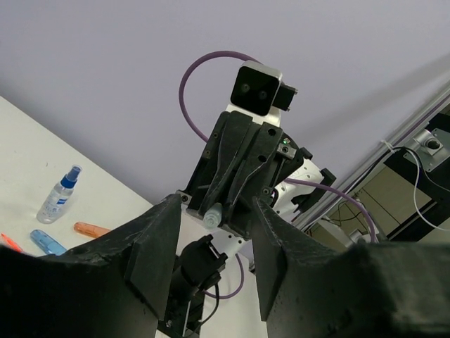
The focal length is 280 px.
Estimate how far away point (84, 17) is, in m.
0.662
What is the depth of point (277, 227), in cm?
9.7
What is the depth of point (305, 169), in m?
0.508
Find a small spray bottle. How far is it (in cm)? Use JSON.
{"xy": [50, 211], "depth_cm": 49.3}
